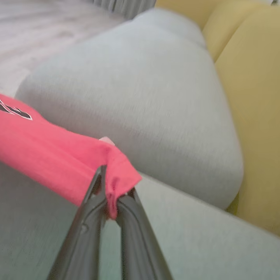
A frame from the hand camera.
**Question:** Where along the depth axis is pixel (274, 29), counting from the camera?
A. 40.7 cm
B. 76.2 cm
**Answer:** B

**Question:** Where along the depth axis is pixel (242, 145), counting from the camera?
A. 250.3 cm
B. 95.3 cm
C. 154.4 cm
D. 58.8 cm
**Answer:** D

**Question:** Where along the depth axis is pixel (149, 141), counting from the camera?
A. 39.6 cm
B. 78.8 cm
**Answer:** A

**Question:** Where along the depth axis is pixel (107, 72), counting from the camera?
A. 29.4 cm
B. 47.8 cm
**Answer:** B

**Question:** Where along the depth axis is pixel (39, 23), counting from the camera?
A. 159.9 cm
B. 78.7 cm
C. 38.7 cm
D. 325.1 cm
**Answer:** A

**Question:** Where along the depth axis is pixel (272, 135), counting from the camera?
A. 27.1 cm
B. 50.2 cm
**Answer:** B

